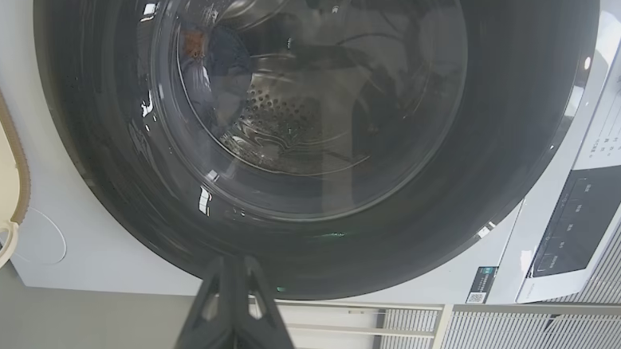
Which is farther out, the spot at pixel 17,210 or the spot at pixel 552,6?
=> The spot at pixel 17,210.
how far away is the clothes at 213,55 from the camera in this shot
[centimeters]
=> 39.2 cm.
quick q: the spot at pixel 57,324 under 100 cm from the cam? (Y/N)
=> Y.
Straight-line distance, the spot at pixel 343,252 to the clothes at 213,55 (centimeters)?
=> 24.7 cm.
What's the as-the-crow-flies distance from the spot at pixel 57,324 to the spot at pixel 453,5 (centimeters)?
=> 76.4 cm.
What's the camera depth reading for the spot at pixel 254,198 (centimeters)?
=> 43.5 cm.
